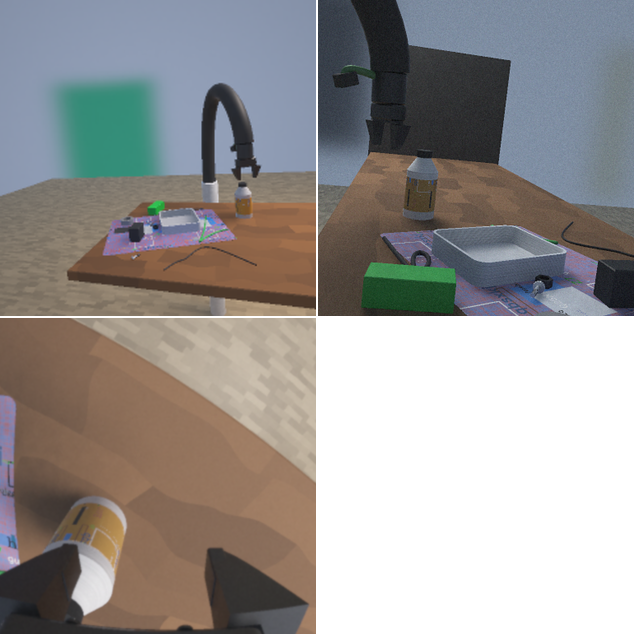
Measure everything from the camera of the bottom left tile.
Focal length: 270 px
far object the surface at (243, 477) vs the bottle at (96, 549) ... The surface at (243, 477)
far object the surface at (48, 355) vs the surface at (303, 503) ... The surface at (303, 503)
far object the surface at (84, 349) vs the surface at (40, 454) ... The surface at (40, 454)
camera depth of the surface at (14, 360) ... 206 millimeters
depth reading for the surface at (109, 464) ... 240 millimeters
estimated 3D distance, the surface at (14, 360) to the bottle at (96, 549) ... 183 millimeters
